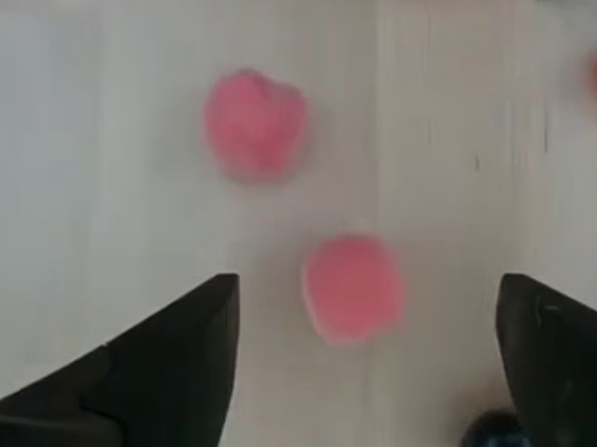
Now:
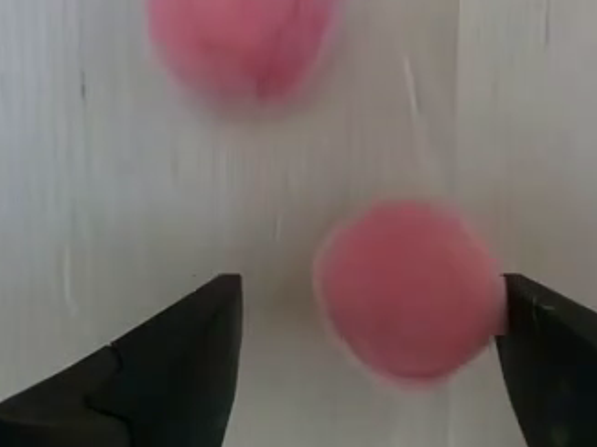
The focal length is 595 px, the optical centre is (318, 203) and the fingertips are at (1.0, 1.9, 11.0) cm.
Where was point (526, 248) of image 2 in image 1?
[423, 260]
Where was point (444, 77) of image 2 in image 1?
[370, 161]
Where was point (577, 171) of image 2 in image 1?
[451, 214]
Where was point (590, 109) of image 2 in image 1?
[456, 178]
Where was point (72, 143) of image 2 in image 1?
[157, 199]
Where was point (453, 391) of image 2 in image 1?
[379, 350]
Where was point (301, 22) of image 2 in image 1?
[287, 133]
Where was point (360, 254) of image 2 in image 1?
[323, 262]
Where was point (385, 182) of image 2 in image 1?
[338, 223]
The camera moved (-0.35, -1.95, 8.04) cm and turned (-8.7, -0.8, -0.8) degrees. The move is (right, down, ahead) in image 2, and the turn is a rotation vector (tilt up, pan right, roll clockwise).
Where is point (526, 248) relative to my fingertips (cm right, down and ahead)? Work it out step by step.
In image 1: (423, 260)
Lens distortion: small
Without the rotation = (423, 260) rotated by (8.7, 0.8, 0.8) degrees = (431, 171)
Shift in x = 431 − 526 = -95 px
Pixels from centre = 431 − 318 = 113 px
Depth = (focal length × move right − pixels from centre × move ahead) / shift = (595 × (-0.35) − 113 × 8.04) / (-95) = (-208.25 − 908.52) / (-95) = -1116.77 / (-95) = 11.8 cm
Right of the camera = (x − centre x) × depth / focal length = (526 − 318) × 11.8 / 595 = 4.1 cm
Down from the camera = (y − centre y) × depth / focal length = (248 − 203) × 11.8 / 595 = 0.9 cm
From the fingertips = (right, down, depth) − fingertips = (4.1, 0.9, 11.8) − (1.0, 1.9, 11.0) = (3.1, -1.0, 0.8) cm
Would the fingertips close on that exact spot? maybe
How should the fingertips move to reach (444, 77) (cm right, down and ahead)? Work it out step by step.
In image 1: (370, 161)
Lens distortion: small
Without the rotation = (370, 161) rotated by (8.7, 0.8, 0.8) degrees = (381, 69)
Shift in x = 381 − 444 = -63 px
Pixels from centre = 381 − 318 = 63 px
Depth = (focal length × move right − pixels from centre × move ahead) / shift = (595 × (-0.35) − 63 × 8.04) / (-63) = (-208.25 − 506.52) / (-63) = -714.77 / (-63) = 11.3 cm
Right of the camera = (x − centre x) × depth / focal length = (444 − 318) × 11.3 / 595 = 2.4 cm
Down from the camera = (y − centre y) × depth / focal length = (77 − 203) × 11.3 / 595 = -2.4 cm
From the fingertips = (right, down, depth) − fingertips = (2.4, -2.4, 11.3) − (1.0, 1.9, 11.0) = (1.4, -4.3, 0.3) cm
Would the fingertips close on that exact spot? no
